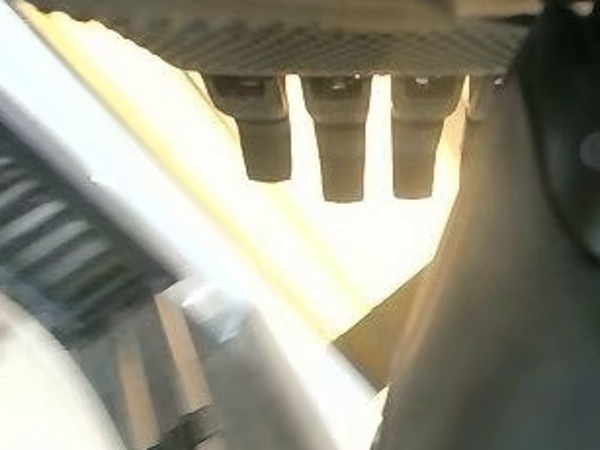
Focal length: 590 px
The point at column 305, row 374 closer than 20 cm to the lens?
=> No
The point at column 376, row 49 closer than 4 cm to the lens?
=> No
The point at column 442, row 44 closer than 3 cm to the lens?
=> No
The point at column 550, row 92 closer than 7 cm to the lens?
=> Yes
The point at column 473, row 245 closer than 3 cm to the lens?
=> No
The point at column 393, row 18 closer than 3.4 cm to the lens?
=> No
